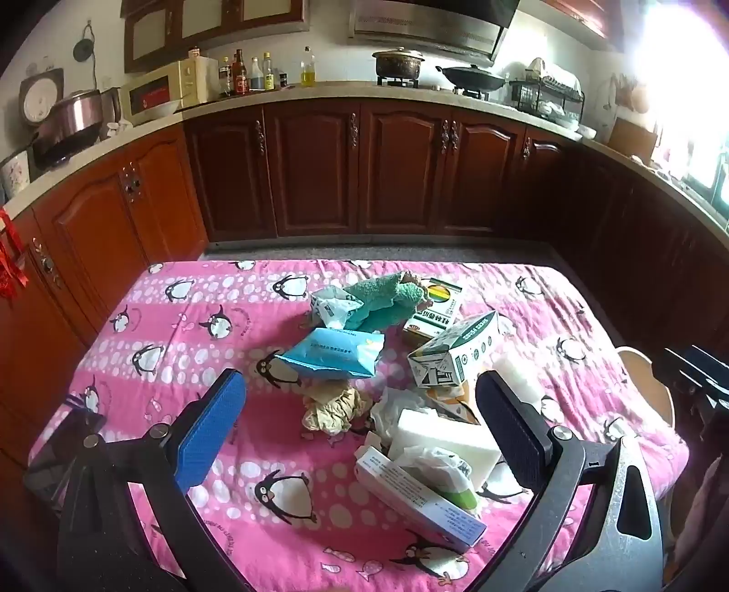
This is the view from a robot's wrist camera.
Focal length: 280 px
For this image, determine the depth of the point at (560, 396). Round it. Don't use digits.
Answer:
Twenty-six centimetres
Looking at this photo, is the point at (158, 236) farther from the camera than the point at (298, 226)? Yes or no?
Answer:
No
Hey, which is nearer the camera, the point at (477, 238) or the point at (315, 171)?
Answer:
The point at (315, 171)
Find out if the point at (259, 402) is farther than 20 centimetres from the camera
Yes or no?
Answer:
Yes
